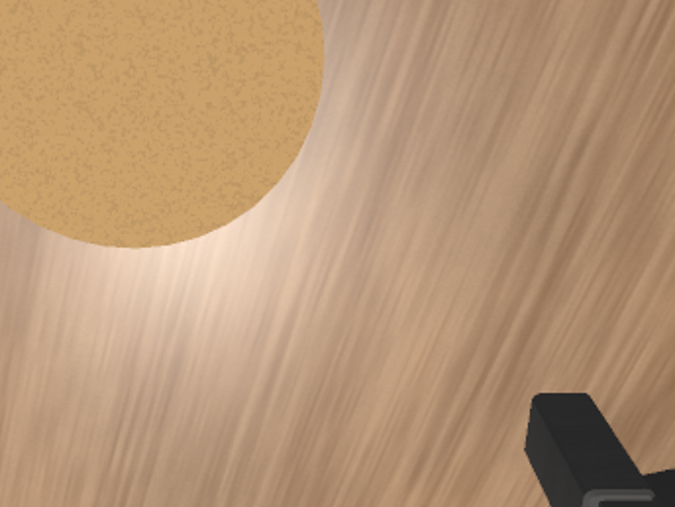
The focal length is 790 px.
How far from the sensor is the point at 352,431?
23.8 centimetres

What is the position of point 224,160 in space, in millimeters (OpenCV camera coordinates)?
(-28, -23, 196)

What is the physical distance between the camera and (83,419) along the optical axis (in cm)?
22.8

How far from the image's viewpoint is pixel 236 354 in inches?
8.80

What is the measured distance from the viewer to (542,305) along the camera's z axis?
0.739ft

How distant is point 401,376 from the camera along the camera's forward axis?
9.10 inches

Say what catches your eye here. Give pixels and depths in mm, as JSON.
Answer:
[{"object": "coaster", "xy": [118, 38], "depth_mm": 181}]

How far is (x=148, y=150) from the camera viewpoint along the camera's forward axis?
19.3 centimetres

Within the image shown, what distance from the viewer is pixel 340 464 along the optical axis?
0.796ft

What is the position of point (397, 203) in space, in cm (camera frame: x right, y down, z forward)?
(1.5, -1.3, 20.9)

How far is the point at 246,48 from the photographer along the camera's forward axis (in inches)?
7.28
